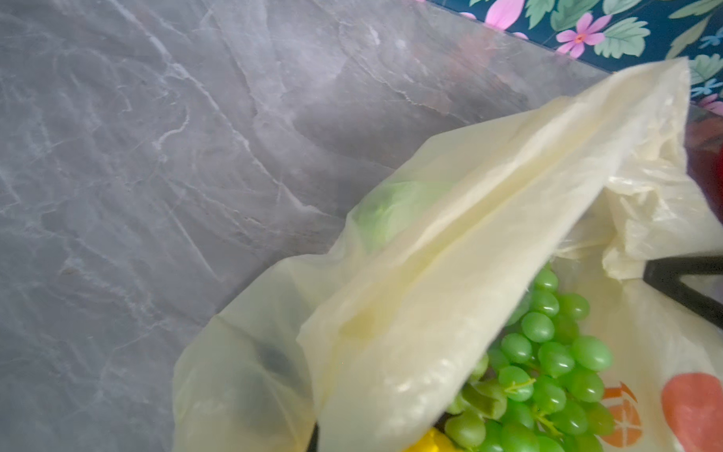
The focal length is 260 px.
lens-to-pixel x=151, y=314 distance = 0.157 m
depth to pixel x=168, y=284 = 0.165 m
pixel x=77, y=342 vs pixel x=661, y=309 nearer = Pixel x=77, y=342
